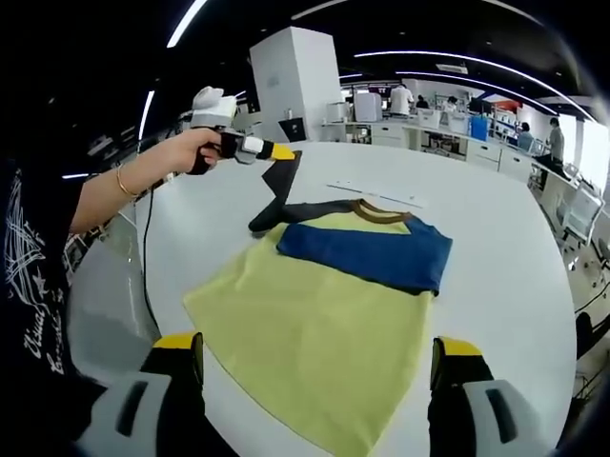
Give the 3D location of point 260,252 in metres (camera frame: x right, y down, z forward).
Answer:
(-0.105, 0.016, 0.379)

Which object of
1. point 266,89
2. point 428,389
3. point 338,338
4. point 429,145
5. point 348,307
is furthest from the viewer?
point 429,145

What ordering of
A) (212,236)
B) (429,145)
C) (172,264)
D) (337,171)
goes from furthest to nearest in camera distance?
(429,145)
(337,171)
(212,236)
(172,264)

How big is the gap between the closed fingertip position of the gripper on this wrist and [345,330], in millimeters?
121

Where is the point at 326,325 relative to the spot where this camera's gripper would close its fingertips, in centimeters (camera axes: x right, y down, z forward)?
(0.3, 4.8, 11.6)

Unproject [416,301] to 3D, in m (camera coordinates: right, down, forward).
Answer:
(0.139, 0.078, 0.242)

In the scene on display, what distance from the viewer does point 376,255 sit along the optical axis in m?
0.324

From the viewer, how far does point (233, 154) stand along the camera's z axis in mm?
263

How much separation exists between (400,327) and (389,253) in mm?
136

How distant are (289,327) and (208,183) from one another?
920 millimetres

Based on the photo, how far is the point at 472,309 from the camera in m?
0.211

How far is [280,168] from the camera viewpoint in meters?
0.318

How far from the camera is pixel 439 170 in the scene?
0.618 meters

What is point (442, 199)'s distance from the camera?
45.2 centimetres

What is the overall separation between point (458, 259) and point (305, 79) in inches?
118.85

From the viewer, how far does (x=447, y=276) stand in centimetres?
26.7

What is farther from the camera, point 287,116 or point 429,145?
point 429,145

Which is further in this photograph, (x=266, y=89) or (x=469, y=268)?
(x=266, y=89)

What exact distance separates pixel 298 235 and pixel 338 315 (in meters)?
0.186

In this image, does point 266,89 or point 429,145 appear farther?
point 429,145

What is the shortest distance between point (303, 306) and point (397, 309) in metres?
0.130

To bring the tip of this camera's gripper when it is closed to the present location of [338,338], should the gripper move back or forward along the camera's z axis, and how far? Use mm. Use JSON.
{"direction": "forward", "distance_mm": 99}

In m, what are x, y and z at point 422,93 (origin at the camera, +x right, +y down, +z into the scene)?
(3.288, -4.619, 4.199)

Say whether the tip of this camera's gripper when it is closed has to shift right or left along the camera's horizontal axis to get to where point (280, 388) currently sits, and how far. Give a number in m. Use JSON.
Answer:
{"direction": "left", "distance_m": 0.050}

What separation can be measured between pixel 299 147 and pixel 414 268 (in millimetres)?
1136

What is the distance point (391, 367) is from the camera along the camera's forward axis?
184 mm

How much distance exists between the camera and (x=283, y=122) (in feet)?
7.618
